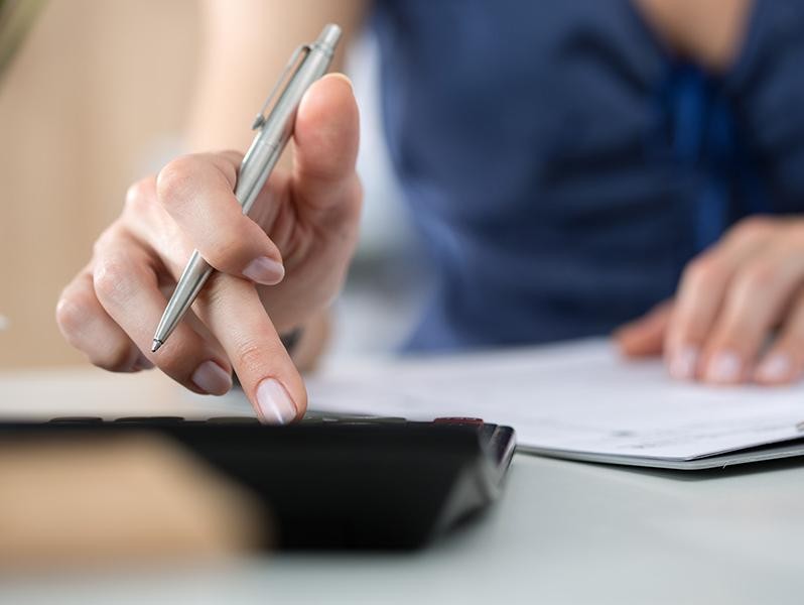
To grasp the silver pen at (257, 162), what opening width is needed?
0.4 inches

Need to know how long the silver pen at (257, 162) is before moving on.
4.8 inches

